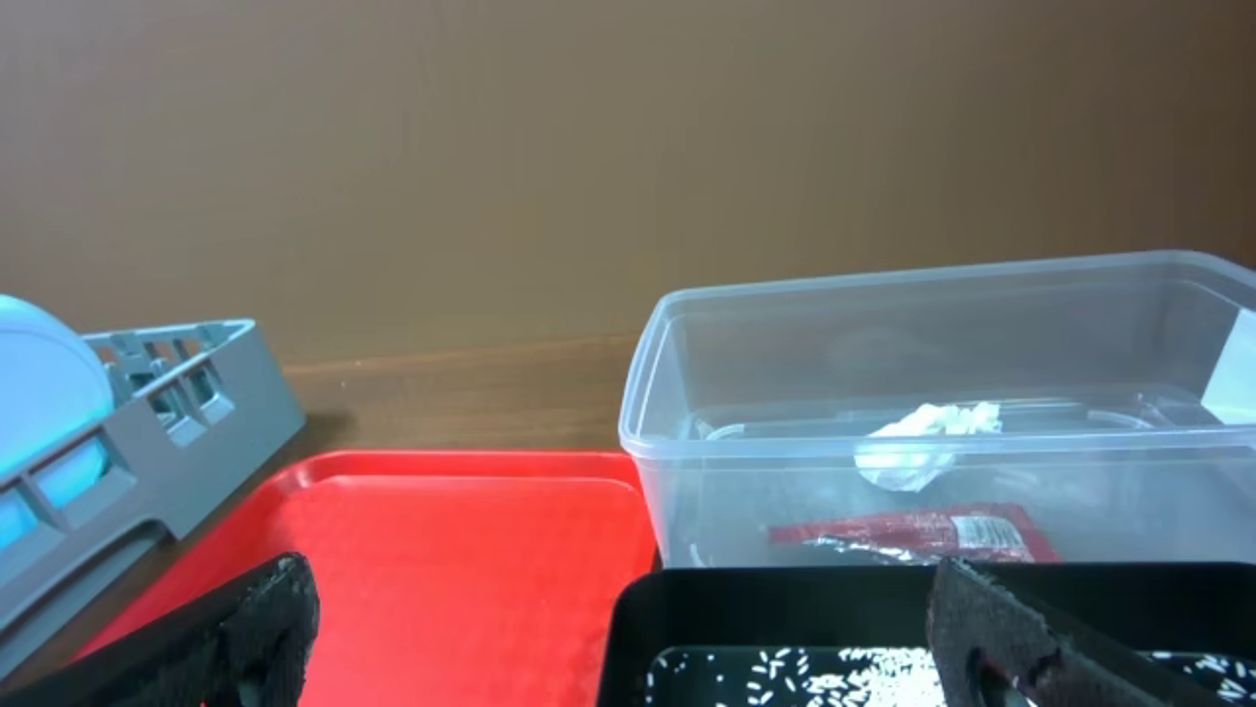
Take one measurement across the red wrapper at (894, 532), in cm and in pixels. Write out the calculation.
True span ≈ 10.8 cm
Endpoints: (770, 532), (1039, 532)
Apparent span = 1039 − 770 = 269 px
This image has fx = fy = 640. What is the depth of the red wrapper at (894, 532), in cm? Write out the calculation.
Depth = focal length × true span ÷ apparent span = 640 × 10.8 ÷ 269 = 25.7 cm
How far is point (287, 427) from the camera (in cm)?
54.9
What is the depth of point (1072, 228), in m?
0.55
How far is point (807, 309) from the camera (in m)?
0.41
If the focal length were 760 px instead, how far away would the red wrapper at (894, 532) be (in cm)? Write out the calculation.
Depth = focal length × true span ÷ apparent span = 760 × 10.8 ÷ 269 = 30.5 cm
